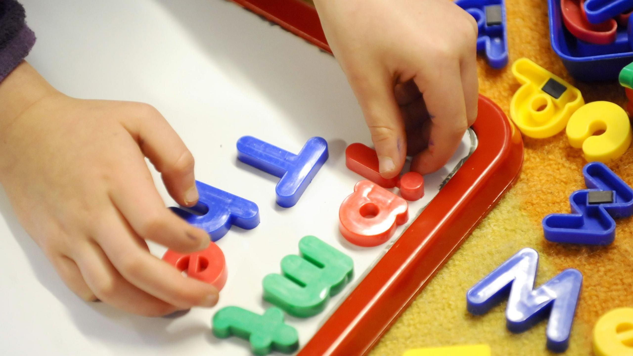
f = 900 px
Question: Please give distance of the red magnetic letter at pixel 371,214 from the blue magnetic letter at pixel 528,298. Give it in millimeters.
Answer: Looks like 69 millimeters.

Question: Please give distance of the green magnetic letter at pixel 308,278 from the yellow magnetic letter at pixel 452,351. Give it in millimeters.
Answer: Looks like 58 millimeters.

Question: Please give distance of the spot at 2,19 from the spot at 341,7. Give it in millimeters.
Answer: Looks like 139 millimeters.

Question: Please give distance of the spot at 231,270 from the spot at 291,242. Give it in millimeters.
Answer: Looks like 26 millimeters.

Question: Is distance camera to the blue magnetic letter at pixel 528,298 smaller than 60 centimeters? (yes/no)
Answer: Yes

